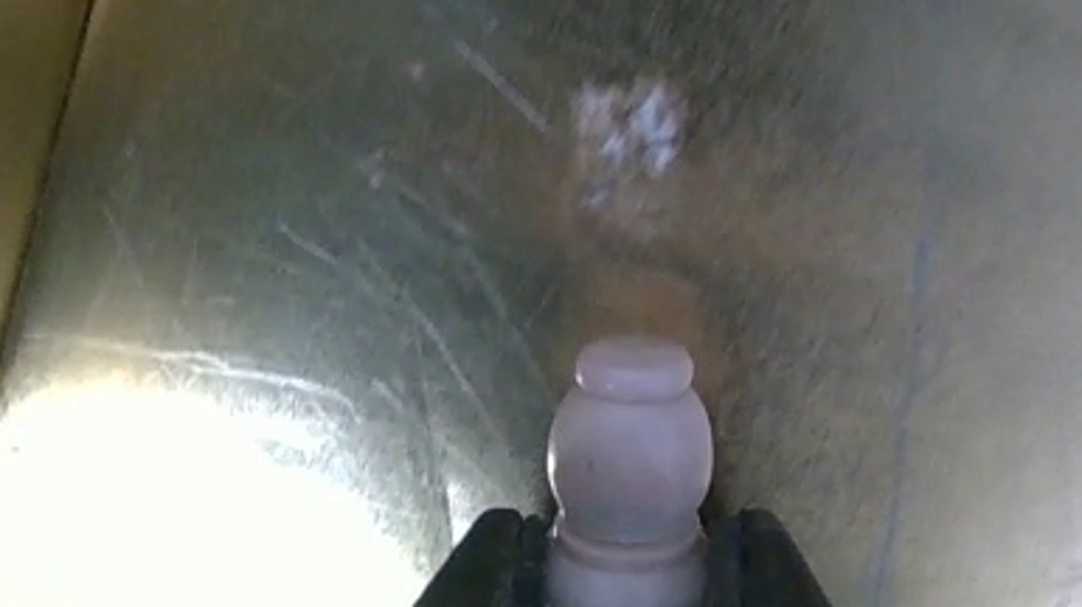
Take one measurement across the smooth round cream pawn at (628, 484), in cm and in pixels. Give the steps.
True size ~ 1.3 cm
Edges: (551, 483), (705, 486)
Apparent size = sqrt((705 - 551)**2 + (486 - 483)**2) = 154 px
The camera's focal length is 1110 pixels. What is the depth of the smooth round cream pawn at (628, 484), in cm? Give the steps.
Distance from the camera = focal length * true size / apparent size = 1110 * 1.3 / 154 = 9.4 cm
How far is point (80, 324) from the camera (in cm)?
10.1
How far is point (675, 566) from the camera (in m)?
0.09
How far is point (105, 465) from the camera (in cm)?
10.3
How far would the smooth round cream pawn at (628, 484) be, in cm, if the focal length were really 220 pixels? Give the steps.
Distance from the camera = focal length * true size / apparent size = 220 * 1.3 / 154 = 1.9 cm
